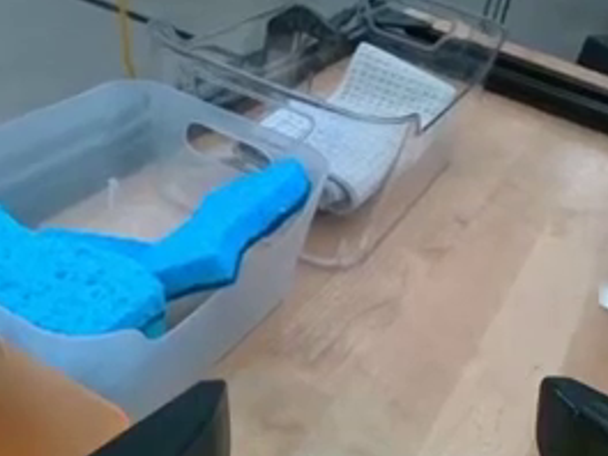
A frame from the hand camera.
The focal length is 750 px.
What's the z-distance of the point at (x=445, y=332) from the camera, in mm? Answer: Approximately 421 mm.
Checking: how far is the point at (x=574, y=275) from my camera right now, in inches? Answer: It's 19.5 in away.
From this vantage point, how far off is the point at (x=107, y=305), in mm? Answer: Its depth is about 298 mm.
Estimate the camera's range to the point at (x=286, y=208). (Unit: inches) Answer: Around 14.7 in.
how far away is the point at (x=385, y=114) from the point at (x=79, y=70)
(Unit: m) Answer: They're about 2.339 m apart.
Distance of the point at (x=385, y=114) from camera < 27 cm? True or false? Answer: false
